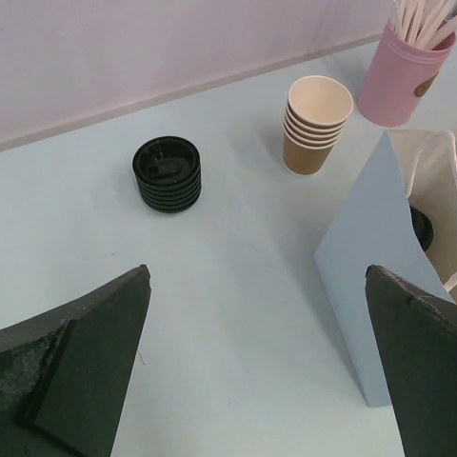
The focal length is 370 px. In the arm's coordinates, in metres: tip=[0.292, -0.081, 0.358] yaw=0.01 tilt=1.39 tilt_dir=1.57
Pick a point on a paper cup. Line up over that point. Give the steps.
Paper cup: pixel (321, 102)
Spot straight below the gripper: (241, 382)
Offset right in the image: about 0.106 m
Offset up in the image: about 0.364 m
Image right, in the arm's axes = (cos(yaw), sin(yaw)) = (cos(0.01), sin(0.01)) = (1.000, 0.010)
Image up, in the arm's axes = (-sin(yaw), cos(yaw)) = (-0.010, 1.000)
Move = offset right * image right + offset up * image up = 0.106 * (1.000, 0.010) + 0.364 * (-0.010, 1.000) = (0.102, 0.365) m
New position = tip + move = (0.292, -0.081) + (0.102, 0.365) = (0.394, 0.284) m
Length of the move = sqrt(0.102^2 + 0.365^2) = 0.379 m
Lined up to begin with (within 0.02 m)? 0.379 >= 0.02, so no
